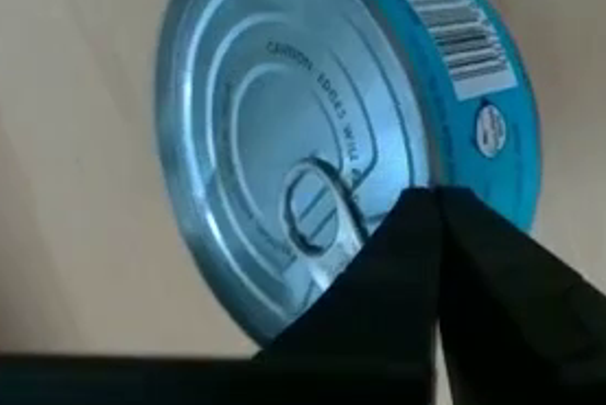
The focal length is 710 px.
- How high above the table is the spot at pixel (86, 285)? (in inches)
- 0.0in
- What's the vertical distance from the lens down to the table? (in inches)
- 6.7in
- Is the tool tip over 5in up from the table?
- No
